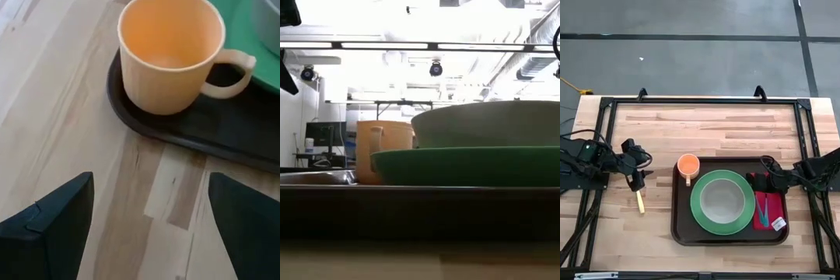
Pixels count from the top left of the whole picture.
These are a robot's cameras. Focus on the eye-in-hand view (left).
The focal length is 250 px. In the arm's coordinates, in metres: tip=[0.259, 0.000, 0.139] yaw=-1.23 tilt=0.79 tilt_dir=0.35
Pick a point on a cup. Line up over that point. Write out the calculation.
Cup: at (169, 53)
Going straight down, the gripper lands at: (145, 226)
Error right in the image ≈ 0.029 m
Error up in the image ≈ 0.172 m
Image right, in the arm's axes = (cos(yaw), sin(yaw)) = (cos(-1.23), sin(-1.23)) = (0.334, -0.942)
Image up, in the arm's axes = (-sin(yaw), cos(yaw)) = (0.942, 0.334)
Move = error right × image right + error up × image up = 0.029 × (0.334, -0.942) + 0.172 × (0.942, 0.334) = (0.172, 0.030) m
Goal = tip + move = (0.259, 0.000) + (0.172, 0.030) = (0.431, 0.030) m
Distance to move = √(0.172² + 0.030²) = 0.175 m
Lined up before the move (within 0.02 m)? 0.175 ≥ 0.02, so no
